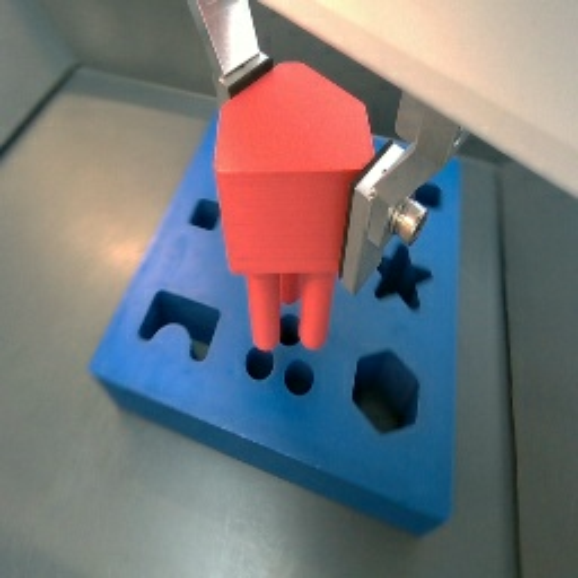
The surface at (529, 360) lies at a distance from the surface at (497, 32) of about 26.1cm.
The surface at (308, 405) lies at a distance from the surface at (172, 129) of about 30.9cm.
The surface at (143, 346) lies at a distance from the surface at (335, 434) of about 13.0cm.
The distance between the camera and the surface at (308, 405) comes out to 21.3cm.
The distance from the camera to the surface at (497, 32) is 5.9cm.
